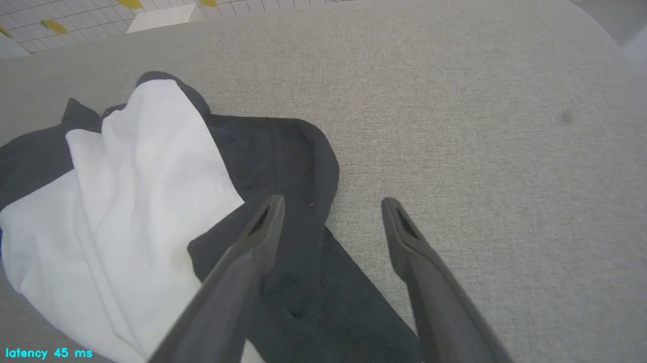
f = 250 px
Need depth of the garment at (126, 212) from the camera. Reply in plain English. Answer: Close to 18.2 cm.
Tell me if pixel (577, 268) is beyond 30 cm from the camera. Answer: No
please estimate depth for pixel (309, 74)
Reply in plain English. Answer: I'd estimate 25.7 cm.
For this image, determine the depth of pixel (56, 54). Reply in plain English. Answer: Roughly 36.2 cm from the viewpoint.
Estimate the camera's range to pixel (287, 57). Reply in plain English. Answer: The depth is 27.4 cm.
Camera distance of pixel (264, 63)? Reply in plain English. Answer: The camera is 27.5 cm from pixel (264, 63).
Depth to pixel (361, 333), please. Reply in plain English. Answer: Around 16.2 cm.
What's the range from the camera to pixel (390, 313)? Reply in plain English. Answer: That's 16.8 cm.
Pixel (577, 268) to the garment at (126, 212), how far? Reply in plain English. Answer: My estimate is 31.6 cm.
